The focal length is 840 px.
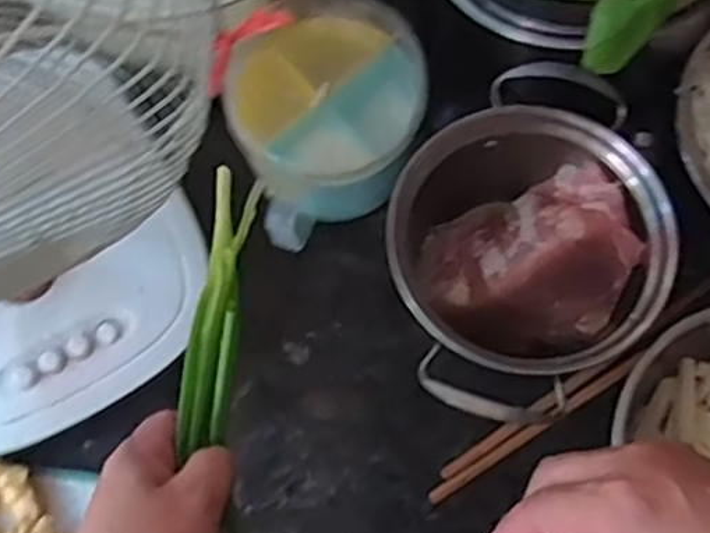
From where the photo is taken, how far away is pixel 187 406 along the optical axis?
422 millimetres

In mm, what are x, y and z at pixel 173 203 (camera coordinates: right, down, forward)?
(-113, -40, 526)

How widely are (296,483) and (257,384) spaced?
0.216ft

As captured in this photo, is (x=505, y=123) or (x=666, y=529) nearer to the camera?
(x=666, y=529)

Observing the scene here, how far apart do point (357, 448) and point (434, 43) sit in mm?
314

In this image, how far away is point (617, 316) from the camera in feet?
1.69

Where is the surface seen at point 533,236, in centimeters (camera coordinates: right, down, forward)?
(10.7, -1.8, 50.5)

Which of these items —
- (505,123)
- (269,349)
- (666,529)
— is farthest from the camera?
(269,349)

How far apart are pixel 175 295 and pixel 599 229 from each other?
0.844 ft

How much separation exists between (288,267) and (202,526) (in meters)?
0.21

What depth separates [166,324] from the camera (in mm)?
518

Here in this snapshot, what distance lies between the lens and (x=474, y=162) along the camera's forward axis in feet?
1.96

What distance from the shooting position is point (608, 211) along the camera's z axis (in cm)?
49.2

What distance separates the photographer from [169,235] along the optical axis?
1.717 feet

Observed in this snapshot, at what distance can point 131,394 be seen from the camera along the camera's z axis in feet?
1.77

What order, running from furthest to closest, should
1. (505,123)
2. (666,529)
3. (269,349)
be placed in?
(269,349), (505,123), (666,529)

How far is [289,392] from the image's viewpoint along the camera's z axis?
21.45 inches

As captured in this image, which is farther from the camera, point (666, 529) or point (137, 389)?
point (137, 389)

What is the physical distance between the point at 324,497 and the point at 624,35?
32.4 cm

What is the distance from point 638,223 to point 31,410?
14.95 inches

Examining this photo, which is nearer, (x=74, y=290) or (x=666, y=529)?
(x=666, y=529)

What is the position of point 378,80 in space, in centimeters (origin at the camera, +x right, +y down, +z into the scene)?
(1.5, -11.6, 52.1)

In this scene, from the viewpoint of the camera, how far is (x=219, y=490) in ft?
1.29
